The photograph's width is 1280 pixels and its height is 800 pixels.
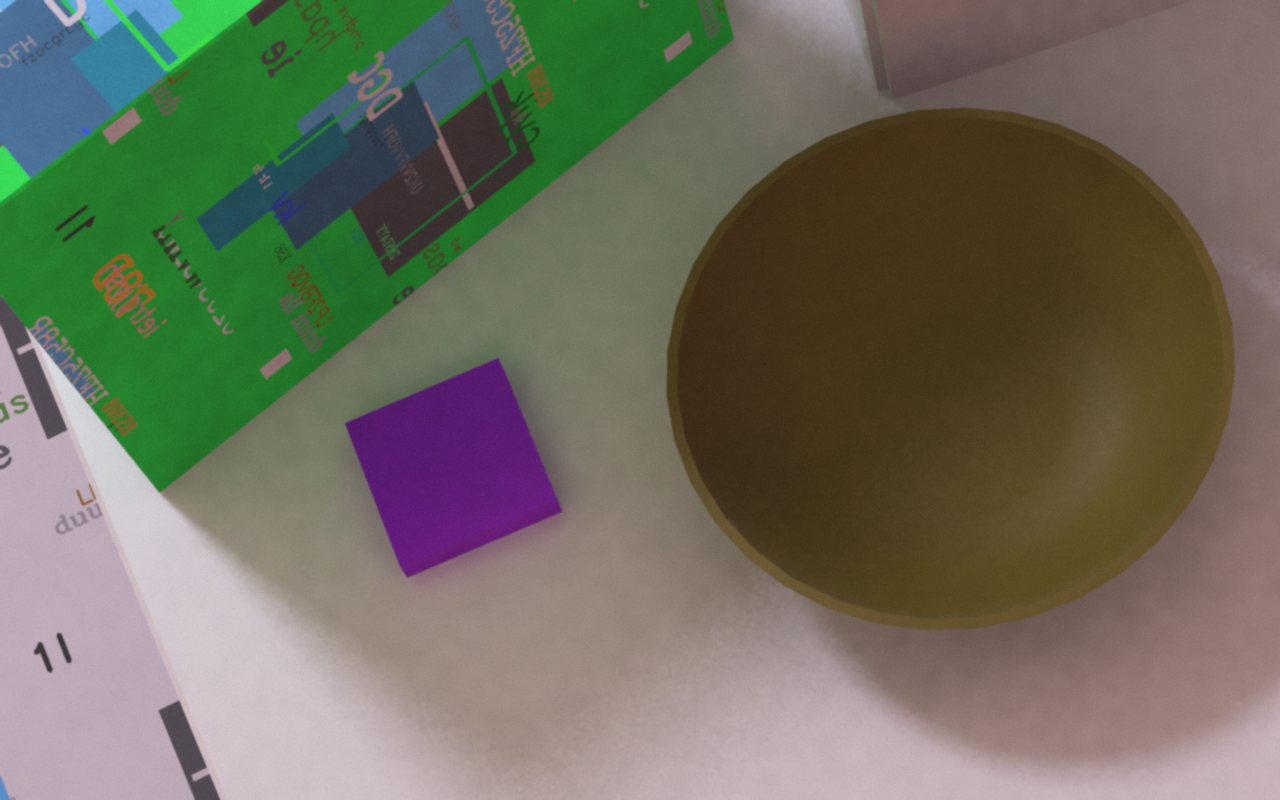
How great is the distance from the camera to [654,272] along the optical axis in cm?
95.9

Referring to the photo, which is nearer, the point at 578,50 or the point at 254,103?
the point at 254,103

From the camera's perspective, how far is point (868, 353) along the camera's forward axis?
0.934 metres

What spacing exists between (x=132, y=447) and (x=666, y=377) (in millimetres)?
151

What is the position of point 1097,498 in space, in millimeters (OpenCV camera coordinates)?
(124, 27, 902)

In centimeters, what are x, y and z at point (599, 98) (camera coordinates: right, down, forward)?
(-1.2, -8.6, 95.6)

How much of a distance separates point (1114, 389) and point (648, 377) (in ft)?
0.432

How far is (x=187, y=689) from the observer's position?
93.2 cm

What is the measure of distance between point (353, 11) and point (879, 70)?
0.605ft

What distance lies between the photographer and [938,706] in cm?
89.6

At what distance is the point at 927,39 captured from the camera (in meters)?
0.942

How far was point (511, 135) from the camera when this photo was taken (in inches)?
36.94

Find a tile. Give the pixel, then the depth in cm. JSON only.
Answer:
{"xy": [452, 468], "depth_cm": 93.4}

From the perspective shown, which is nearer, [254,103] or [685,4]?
[254,103]

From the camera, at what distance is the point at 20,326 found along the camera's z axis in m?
1.910

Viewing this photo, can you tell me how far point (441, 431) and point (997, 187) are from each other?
0.558 feet

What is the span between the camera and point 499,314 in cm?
96.1
